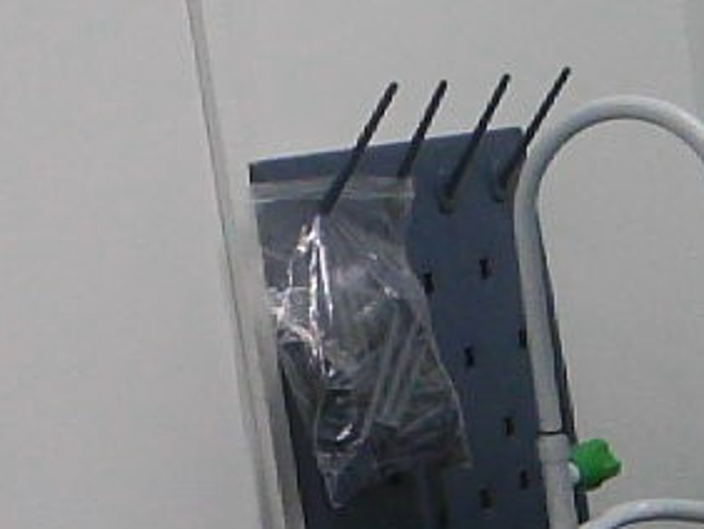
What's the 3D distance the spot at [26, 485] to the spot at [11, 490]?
About 1.2 cm
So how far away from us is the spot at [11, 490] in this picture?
About 82.7 cm
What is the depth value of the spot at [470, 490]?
About 117.4 cm
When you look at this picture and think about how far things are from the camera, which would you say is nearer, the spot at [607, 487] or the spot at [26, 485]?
The spot at [26, 485]
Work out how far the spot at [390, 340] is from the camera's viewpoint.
About 102.2 cm
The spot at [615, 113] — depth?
About 100.9 cm
